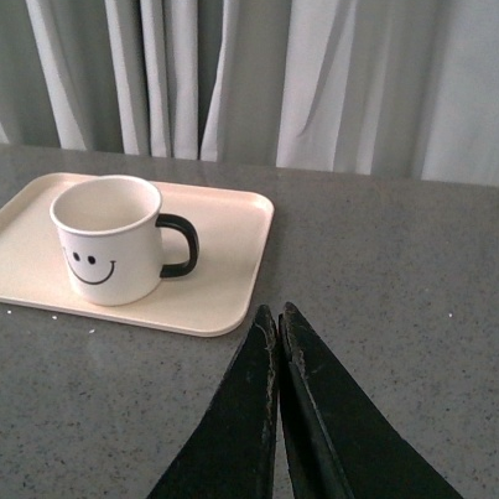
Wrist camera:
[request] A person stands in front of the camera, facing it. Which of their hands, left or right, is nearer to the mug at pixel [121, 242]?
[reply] right
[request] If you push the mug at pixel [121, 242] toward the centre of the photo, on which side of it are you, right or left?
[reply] left
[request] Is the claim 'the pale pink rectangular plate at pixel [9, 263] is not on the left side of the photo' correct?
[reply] no
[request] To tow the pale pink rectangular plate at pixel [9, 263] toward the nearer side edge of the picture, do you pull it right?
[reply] no
